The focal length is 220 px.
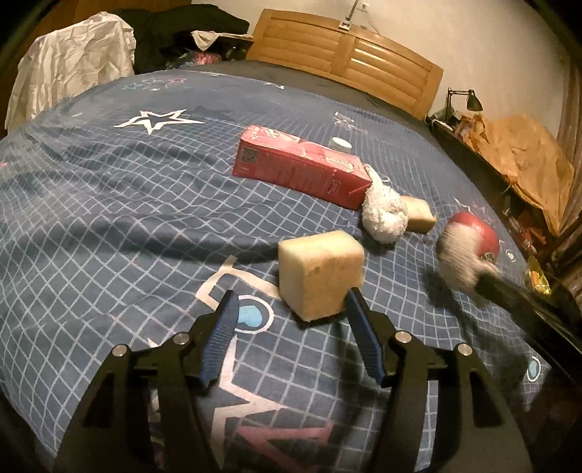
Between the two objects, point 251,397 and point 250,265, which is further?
point 250,265

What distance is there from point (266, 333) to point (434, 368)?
3.32 inches

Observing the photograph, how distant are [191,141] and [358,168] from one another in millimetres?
190

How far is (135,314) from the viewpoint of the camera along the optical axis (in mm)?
89

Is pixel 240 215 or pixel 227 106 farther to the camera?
pixel 227 106

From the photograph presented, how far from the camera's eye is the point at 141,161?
17.8cm

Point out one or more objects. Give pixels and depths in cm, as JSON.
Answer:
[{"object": "red carton", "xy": [302, 166], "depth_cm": 19.6}, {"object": "checked bedspread", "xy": [109, 204], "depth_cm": 13.6}, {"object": "apple", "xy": [484, 231], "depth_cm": 17.1}, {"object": "pale sponge block", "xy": [320, 275], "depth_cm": 11.4}, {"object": "white cap", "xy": [341, 143], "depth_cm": 35.9}]

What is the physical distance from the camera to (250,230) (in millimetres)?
157

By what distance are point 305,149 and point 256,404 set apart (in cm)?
20.9

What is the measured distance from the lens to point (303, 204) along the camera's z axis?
200 mm

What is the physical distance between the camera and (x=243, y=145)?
0.606 ft

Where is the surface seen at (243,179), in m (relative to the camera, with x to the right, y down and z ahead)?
(-0.046, -0.056, 0.199)

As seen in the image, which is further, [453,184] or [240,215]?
[453,184]

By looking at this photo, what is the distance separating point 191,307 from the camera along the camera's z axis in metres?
0.10

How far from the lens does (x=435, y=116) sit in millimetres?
1335

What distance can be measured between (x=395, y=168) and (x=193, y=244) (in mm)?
368

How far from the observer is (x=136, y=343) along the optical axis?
7.9 centimetres

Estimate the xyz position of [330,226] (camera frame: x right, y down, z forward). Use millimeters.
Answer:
(32, -12, 190)
